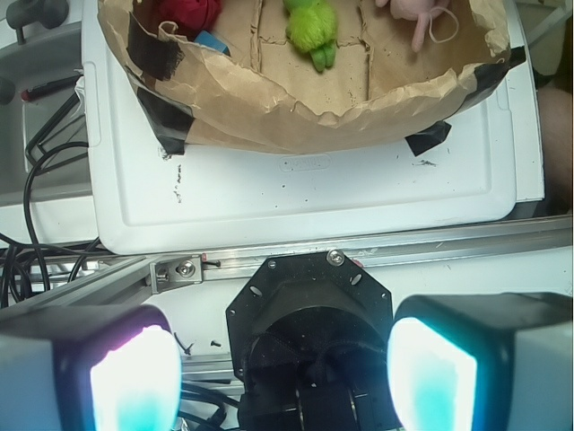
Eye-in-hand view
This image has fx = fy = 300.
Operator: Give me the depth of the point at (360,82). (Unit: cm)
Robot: Approximately 27.5 cm
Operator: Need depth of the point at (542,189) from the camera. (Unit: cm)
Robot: Approximately 27.9 cm
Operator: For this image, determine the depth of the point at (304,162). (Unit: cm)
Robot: Approximately 28.7 cm
